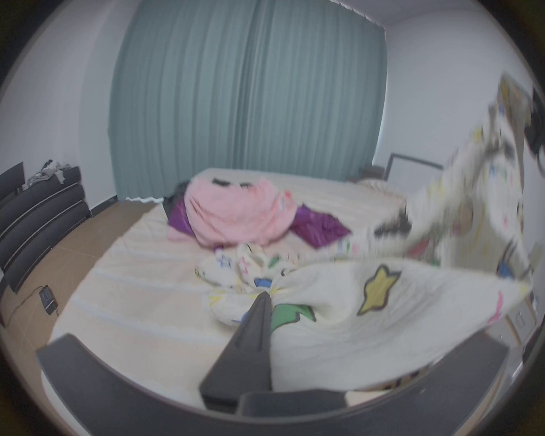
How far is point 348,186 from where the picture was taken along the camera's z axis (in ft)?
3.869

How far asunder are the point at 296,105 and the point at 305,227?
4.859 ft

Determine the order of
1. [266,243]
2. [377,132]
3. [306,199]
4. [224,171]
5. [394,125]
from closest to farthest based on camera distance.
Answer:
[266,243] → [306,199] → [224,171] → [394,125] → [377,132]

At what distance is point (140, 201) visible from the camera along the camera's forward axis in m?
1.419

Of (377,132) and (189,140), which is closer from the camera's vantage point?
(189,140)

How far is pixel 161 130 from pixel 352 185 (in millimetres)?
1995

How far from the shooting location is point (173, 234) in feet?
0.983

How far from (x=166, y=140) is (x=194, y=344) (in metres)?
1.762

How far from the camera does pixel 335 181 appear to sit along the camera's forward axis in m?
1.309

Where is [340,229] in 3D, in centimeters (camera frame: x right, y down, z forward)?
(16.3, 2.7, 33.0)

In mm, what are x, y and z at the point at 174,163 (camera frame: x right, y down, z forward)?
(-1035, -578, 1351)

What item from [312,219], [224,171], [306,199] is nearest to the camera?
[312,219]

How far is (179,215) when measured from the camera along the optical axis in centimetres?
30.3

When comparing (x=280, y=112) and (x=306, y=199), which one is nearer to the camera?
(x=306, y=199)

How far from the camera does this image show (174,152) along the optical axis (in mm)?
1295

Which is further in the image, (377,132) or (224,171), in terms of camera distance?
(377,132)

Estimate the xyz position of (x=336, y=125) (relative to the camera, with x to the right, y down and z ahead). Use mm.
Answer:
(733, -1042, 1412)

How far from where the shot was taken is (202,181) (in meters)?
0.337

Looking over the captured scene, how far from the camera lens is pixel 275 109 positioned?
1255 mm

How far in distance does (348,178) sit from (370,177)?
0.286 metres

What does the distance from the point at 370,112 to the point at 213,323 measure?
7.606 feet

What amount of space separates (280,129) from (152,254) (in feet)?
4.978

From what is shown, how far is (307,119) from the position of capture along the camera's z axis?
1347mm
